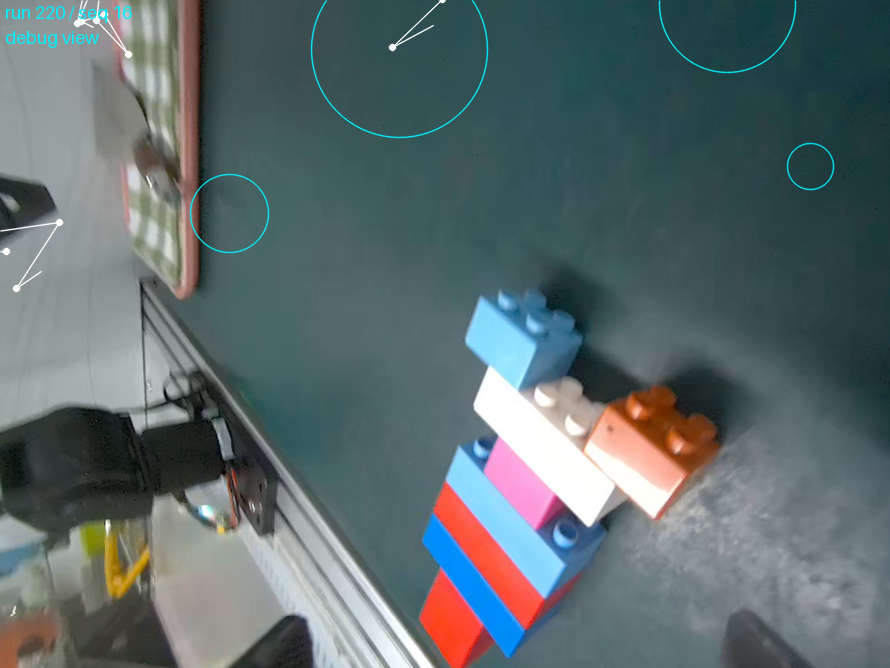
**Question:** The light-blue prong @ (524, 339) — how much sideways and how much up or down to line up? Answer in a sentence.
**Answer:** That's 0.7 cm to the right and 2.5 cm up.

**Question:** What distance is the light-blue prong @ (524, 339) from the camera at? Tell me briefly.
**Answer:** Depth: 17.3 cm.

